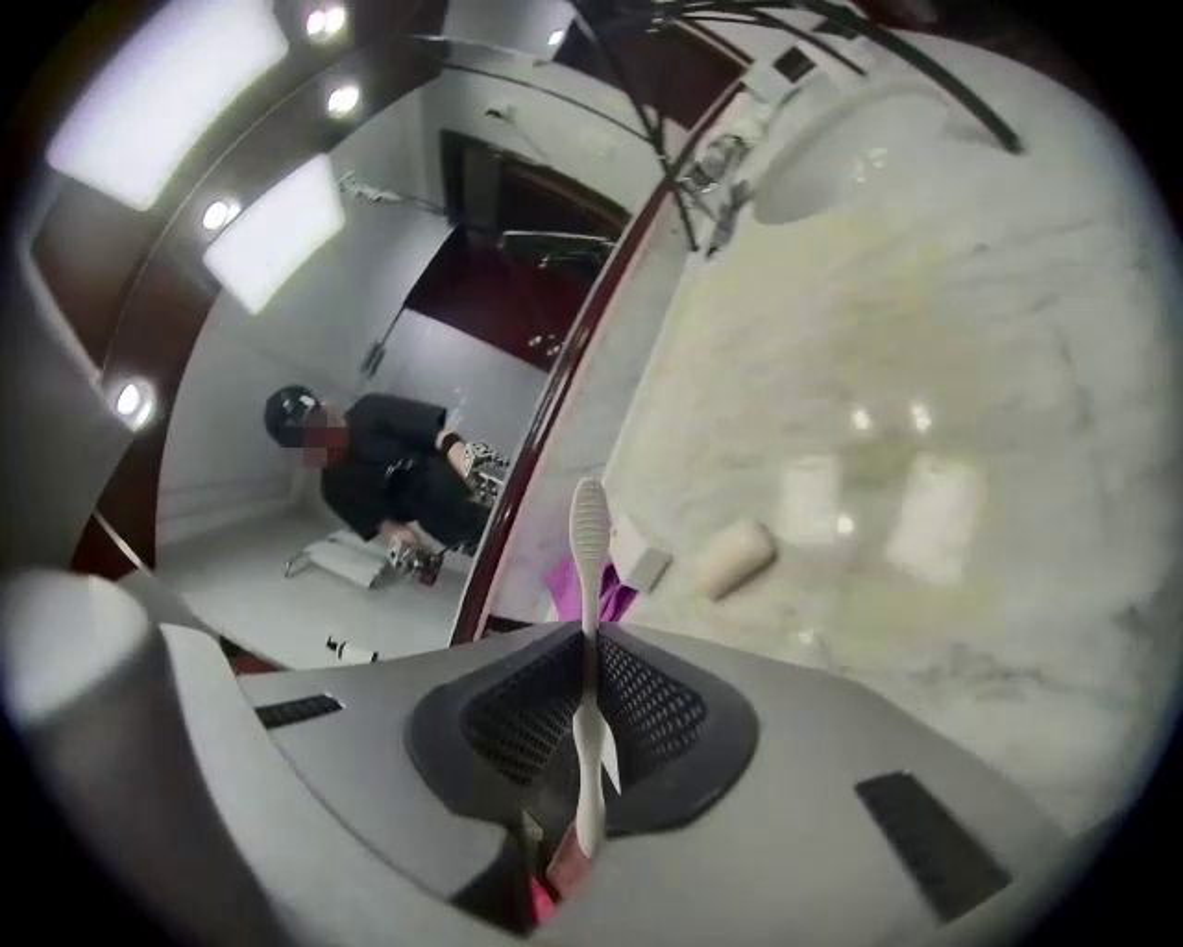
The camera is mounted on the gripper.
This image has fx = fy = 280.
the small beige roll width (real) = 34 mm.
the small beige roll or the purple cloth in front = The small beige roll.
